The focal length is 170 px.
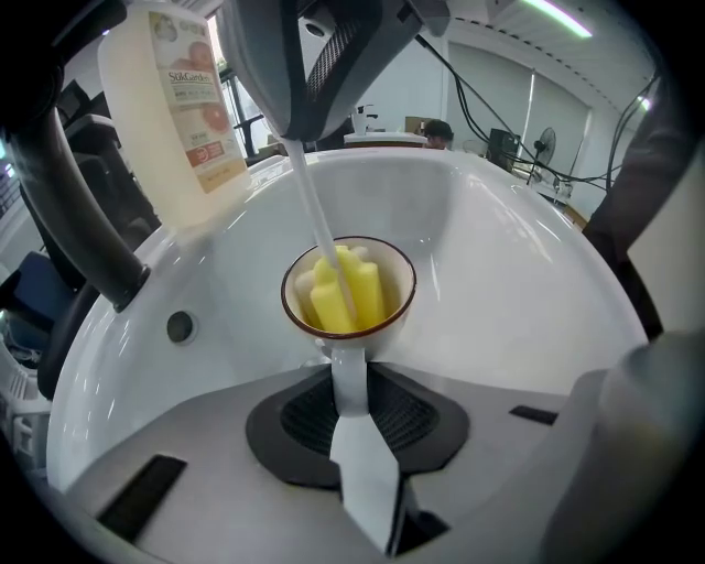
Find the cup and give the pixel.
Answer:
(401, 301)

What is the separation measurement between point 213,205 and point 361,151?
0.240 meters

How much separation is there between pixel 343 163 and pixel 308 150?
10.514 feet

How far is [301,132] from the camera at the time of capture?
68 millimetres

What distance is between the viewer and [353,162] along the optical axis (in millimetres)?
210

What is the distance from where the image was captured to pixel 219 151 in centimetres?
9.9

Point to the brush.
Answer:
(355, 289)

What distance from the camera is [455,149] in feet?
7.563

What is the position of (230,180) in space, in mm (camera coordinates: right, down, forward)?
(-113, -93, 118)

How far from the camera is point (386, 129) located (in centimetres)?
232.1

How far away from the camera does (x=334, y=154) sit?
235mm

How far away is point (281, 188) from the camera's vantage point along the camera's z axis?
0.557 feet

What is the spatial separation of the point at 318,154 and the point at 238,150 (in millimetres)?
171

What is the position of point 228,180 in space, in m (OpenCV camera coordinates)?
(-0.114, -0.092, 0.116)

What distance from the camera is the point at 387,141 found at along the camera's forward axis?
65.7cm
